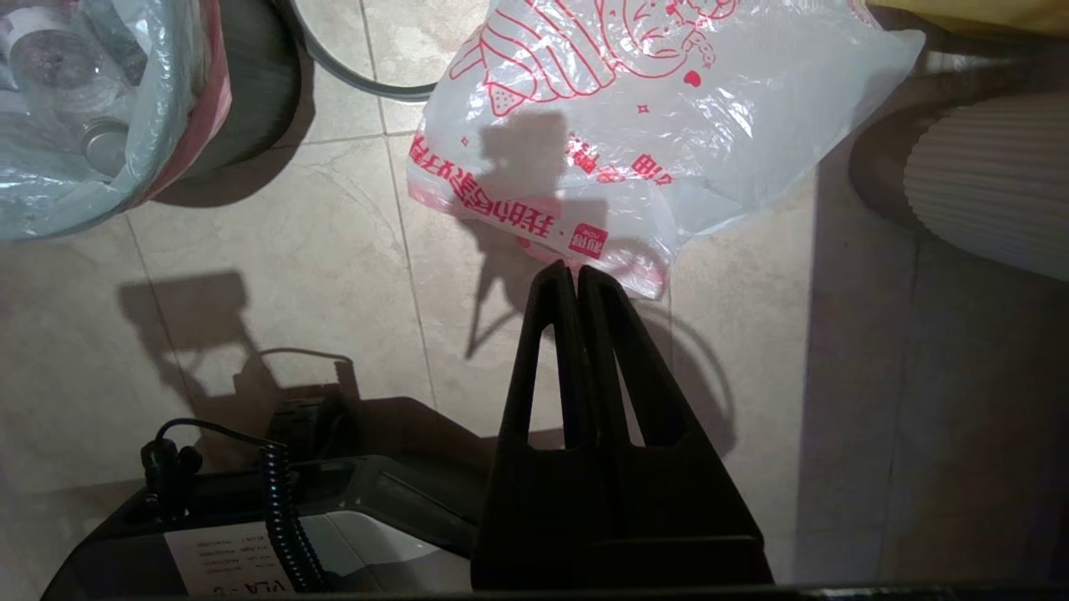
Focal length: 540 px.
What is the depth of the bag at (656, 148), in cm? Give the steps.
Physical size ≈ 40.7 cm
Edge pixels: (411, 148), (830, 148)
Apparent size = 830 - 411 = 419 px
Distance from the camera = focal length × physical size / apparent size = 540 × 40.7 / 419 = 52.5 cm
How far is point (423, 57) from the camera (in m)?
0.558
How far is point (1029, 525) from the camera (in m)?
0.788
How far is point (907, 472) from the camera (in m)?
0.753
